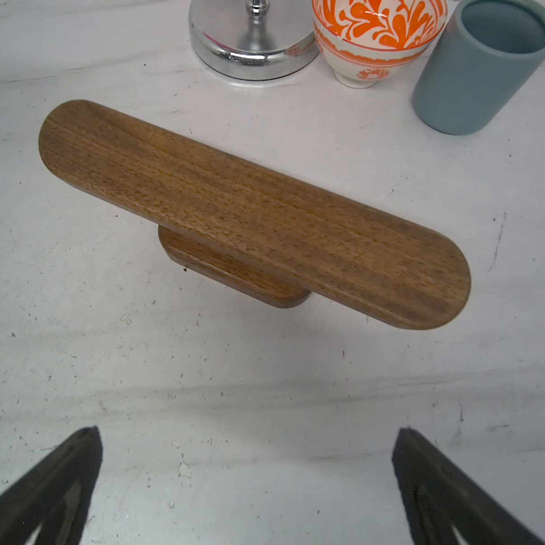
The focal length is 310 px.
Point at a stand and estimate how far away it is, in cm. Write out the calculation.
Position in the image: (249, 208)
Edge pixels: (38, 149), (462, 309)
Span in pixels = sqrt((462 - 38)**2 + (309 - 149)**2) = 453 px
Actual span ~ 25.3 cm
Distance = focal length * actual span / span in pixels = 310 * 25.3 / 453 = 17.3 cm
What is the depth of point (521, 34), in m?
0.245
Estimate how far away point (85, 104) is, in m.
0.191
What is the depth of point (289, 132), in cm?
29.3
